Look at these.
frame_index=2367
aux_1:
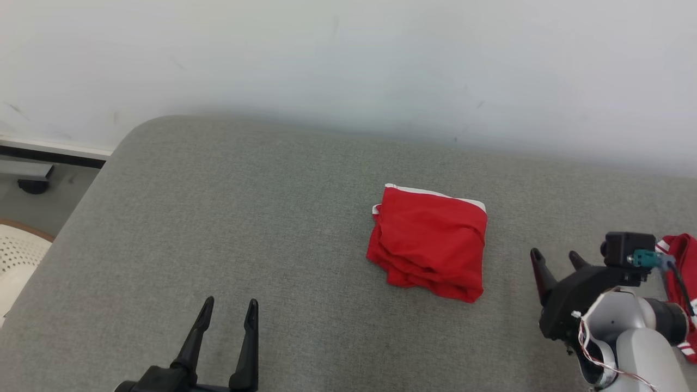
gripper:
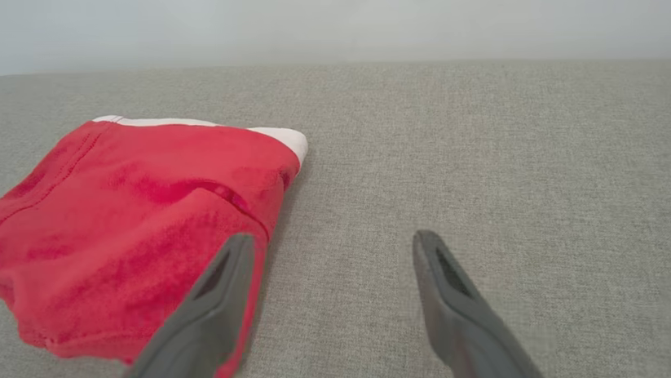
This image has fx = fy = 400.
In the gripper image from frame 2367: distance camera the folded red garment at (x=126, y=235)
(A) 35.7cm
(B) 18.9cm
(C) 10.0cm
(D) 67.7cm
(B) 18.9cm
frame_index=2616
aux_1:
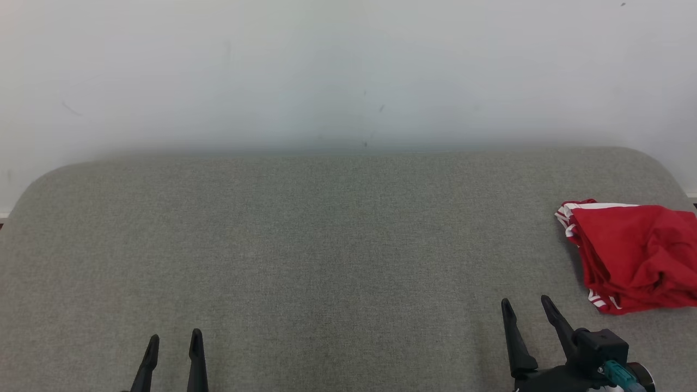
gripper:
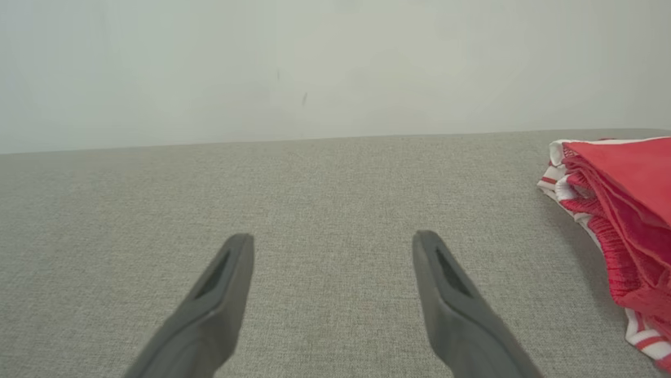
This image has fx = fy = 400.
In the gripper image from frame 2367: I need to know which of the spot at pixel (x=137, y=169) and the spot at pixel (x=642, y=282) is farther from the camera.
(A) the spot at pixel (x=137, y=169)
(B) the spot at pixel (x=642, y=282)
(A) the spot at pixel (x=137, y=169)
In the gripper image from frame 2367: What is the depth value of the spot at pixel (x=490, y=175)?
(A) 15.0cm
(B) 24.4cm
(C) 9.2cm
(B) 24.4cm
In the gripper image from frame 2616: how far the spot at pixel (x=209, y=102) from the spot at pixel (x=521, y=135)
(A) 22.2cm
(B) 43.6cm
(B) 43.6cm
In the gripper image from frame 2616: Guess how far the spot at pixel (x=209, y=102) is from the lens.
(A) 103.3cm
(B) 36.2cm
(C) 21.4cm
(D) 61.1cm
(D) 61.1cm
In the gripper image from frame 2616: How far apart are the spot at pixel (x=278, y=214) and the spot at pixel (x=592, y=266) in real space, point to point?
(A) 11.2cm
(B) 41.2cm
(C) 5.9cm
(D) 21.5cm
(D) 21.5cm
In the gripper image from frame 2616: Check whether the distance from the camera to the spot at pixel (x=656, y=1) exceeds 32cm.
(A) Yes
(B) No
(A) Yes
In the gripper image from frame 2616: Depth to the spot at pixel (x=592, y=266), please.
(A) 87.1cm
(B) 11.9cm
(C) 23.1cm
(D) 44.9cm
(C) 23.1cm
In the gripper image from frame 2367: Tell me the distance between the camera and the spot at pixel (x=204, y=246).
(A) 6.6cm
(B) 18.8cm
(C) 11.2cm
(B) 18.8cm
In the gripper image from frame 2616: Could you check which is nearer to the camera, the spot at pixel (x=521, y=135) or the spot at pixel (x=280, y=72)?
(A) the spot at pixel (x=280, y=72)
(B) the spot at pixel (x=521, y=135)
(B) the spot at pixel (x=521, y=135)
